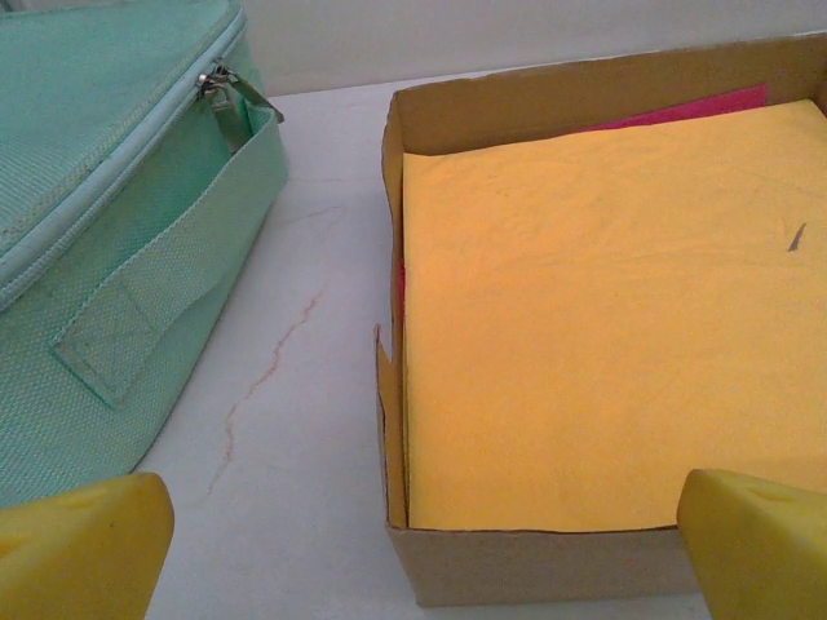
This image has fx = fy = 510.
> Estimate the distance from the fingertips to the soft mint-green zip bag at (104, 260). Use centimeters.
Approximately 13.0 centimeters
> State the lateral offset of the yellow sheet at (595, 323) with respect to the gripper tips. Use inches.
Right by 2.4 inches
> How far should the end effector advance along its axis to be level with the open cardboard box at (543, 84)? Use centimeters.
Approximately 19.4 centimeters
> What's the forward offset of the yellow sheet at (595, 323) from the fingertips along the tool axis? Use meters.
Approximately 0.089 meters
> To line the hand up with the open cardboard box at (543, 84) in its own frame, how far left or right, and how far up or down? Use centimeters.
Right by 5.8 centimeters and up by 6.4 centimeters
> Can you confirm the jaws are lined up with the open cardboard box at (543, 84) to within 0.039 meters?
No
